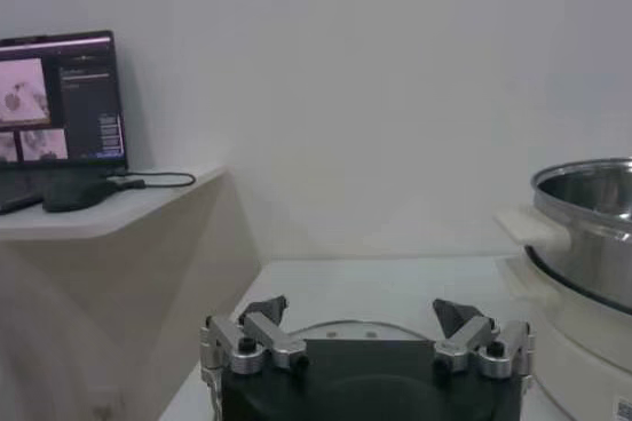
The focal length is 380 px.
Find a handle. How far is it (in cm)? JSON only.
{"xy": [531, 228], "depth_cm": 34.3}
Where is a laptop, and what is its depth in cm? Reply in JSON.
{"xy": [50, 119], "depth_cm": 70.2}
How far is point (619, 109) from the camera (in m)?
0.653
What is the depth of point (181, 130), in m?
0.733
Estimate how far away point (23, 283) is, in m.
0.883
